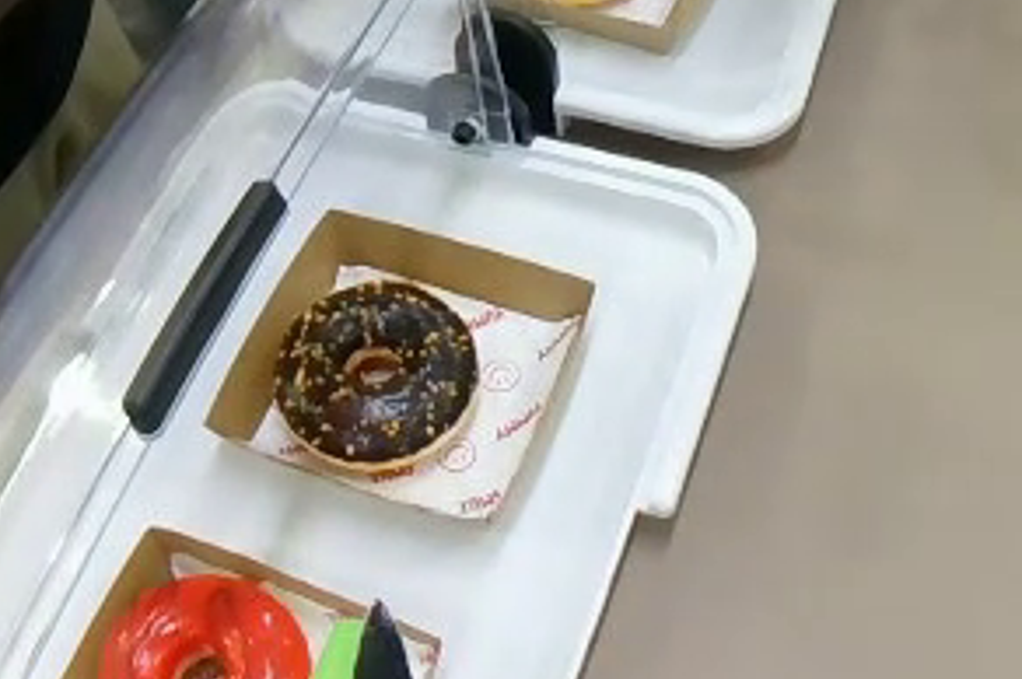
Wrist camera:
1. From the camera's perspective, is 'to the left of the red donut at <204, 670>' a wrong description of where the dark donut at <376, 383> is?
Yes
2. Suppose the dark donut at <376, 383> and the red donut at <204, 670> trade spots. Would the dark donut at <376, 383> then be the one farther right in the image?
No
